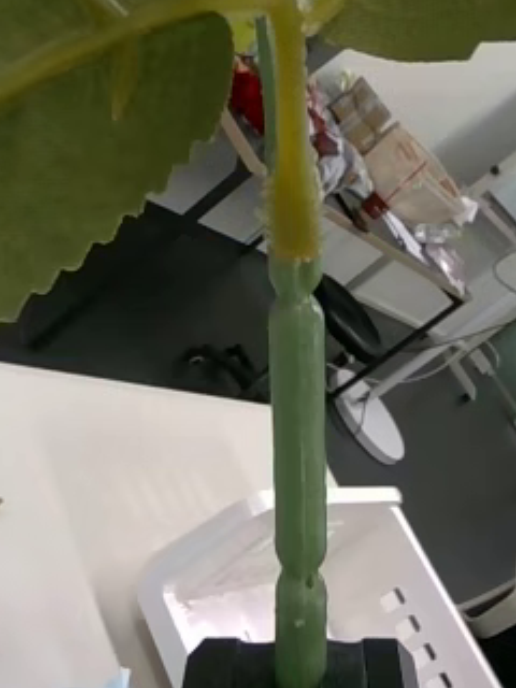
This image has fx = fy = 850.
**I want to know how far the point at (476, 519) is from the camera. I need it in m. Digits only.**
4.06

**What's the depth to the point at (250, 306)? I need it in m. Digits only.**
3.41

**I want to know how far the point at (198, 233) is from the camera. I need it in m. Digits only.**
3.44

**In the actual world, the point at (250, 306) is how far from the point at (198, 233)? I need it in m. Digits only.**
0.37

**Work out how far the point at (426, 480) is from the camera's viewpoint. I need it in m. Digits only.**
3.84

